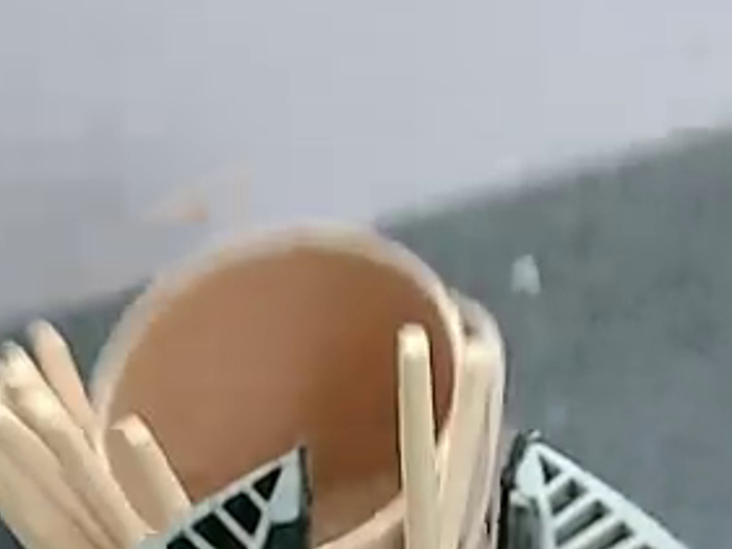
Pixel column 308, row 178 is at a depth of 529 mm.
Pixel column 175, row 22 lies at roughly 462 mm from the camera.
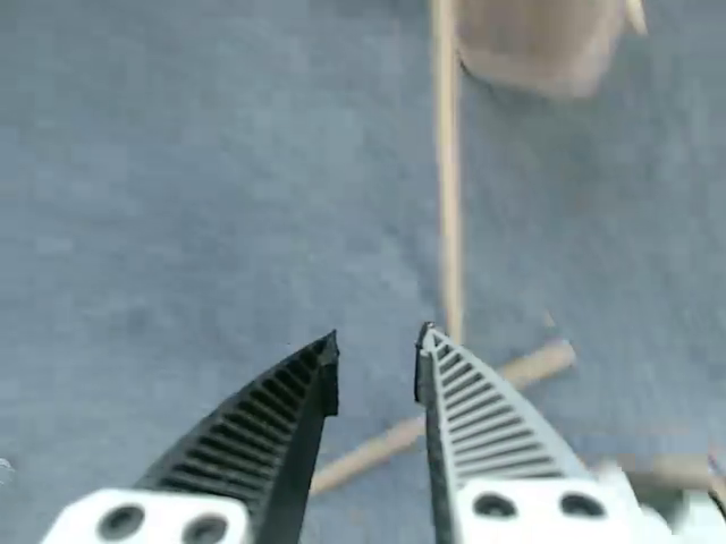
The long chopstick located at column 445, row 170 is at a depth of 255 mm.
Pixel column 352, row 478 lies at roughly 284 mm from the camera.
